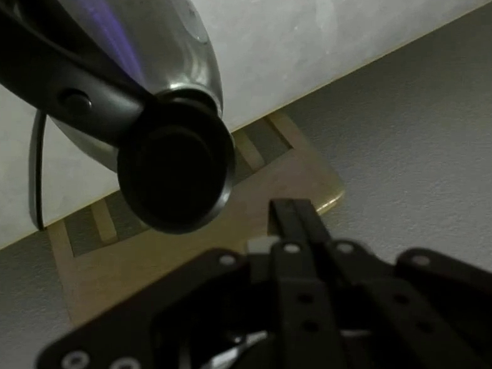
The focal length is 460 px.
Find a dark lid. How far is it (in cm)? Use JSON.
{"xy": [176, 161], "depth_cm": 28.2}
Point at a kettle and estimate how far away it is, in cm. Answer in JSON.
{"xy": [78, 27], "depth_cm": 32.3}
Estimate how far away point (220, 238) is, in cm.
65.8
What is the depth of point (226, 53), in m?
0.58
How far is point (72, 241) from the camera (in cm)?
68.5
